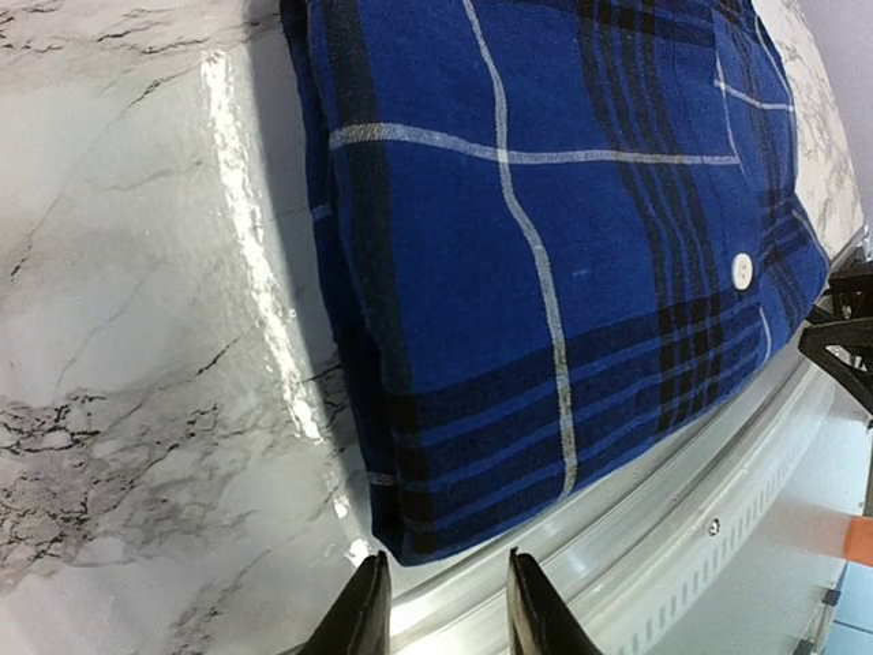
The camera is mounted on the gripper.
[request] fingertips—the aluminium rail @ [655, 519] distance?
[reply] 12.7 centimeters, roughly.
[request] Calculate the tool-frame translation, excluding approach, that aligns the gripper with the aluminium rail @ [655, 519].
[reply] It's 9.1 centimeters to the right and 6.0 centimeters down in the gripper's frame.
